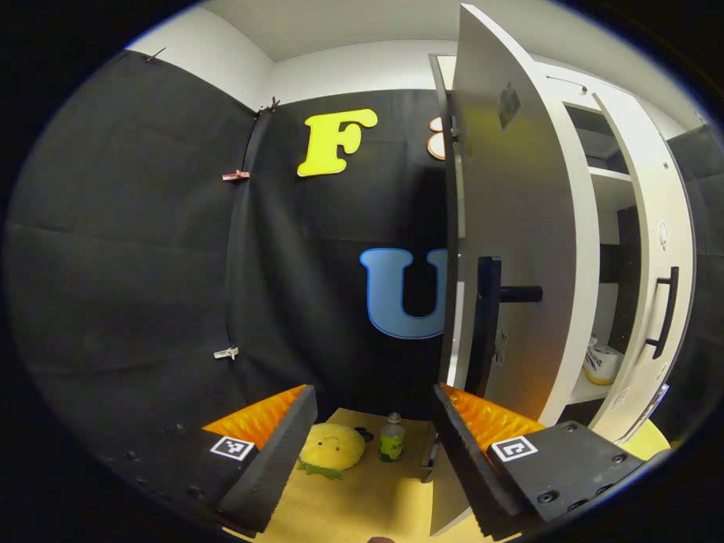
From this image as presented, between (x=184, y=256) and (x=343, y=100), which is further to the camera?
(x=343, y=100)

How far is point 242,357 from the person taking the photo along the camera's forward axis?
32.21 inches

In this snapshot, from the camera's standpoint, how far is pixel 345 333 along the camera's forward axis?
0.814 metres

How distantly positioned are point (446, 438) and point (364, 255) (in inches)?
27.97

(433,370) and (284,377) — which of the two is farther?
(284,377)

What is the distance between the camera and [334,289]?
814 millimetres

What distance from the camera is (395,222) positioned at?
2.488ft

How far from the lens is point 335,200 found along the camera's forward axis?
2.636 feet

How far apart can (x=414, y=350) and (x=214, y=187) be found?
3.052 ft

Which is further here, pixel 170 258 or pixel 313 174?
pixel 313 174

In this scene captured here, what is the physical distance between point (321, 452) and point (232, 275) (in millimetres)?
695

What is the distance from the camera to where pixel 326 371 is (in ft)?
2.753

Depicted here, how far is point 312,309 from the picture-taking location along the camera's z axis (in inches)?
32.60

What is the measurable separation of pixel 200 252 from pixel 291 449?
812mm

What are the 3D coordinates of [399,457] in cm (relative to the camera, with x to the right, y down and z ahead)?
(8.9, 55.3, 48.5)

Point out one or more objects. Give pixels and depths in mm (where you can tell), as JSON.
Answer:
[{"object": "shoe cabinet", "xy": [586, 110]}, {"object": "low shelf", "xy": [582, 390]}, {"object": "small green bottle", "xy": [390, 439], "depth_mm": 475}, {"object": "wooden floor", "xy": [369, 496]}, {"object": "yellow plush toy", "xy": [331, 447], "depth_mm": 464}]

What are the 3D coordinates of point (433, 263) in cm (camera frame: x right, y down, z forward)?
(21.1, -2.8, 73.1)

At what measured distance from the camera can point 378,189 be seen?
769mm
